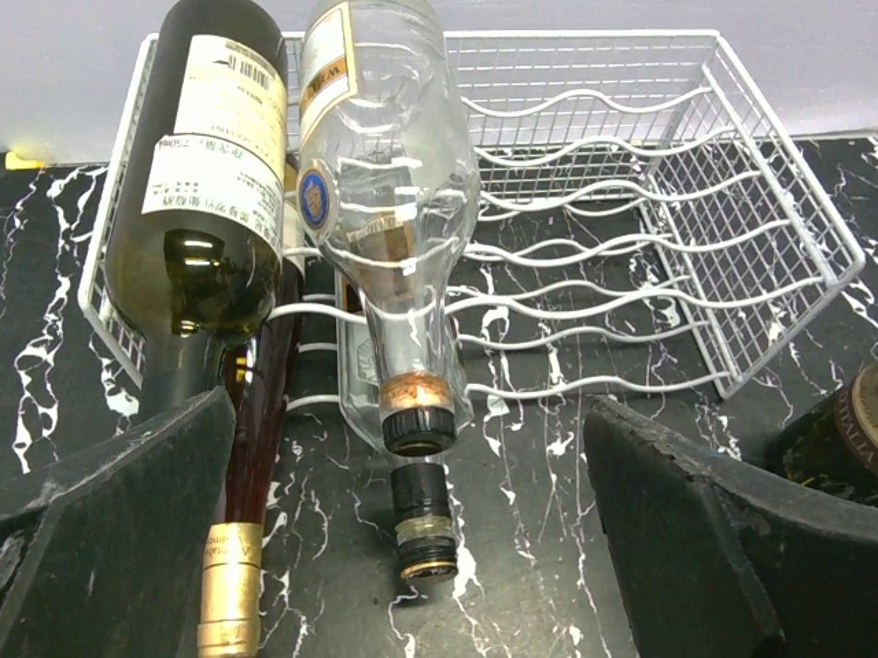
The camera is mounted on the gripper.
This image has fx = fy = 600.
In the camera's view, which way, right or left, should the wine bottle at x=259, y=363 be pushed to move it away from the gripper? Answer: Left.
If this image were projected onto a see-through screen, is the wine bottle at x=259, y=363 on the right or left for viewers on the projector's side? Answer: Left.
